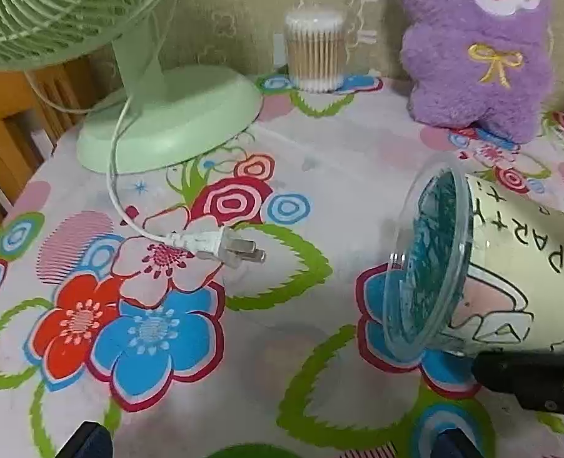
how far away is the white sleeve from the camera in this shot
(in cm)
No white sleeve in view, so I can't say.
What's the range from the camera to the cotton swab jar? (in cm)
From the viewpoint of this photo, the cotton swab jar is 32.3 centimeters away.
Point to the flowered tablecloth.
column 141, row 330
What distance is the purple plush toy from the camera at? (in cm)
Seen from the camera, the purple plush toy lies at a depth of 23.7 centimeters.
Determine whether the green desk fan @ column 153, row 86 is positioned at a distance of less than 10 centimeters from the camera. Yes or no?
no
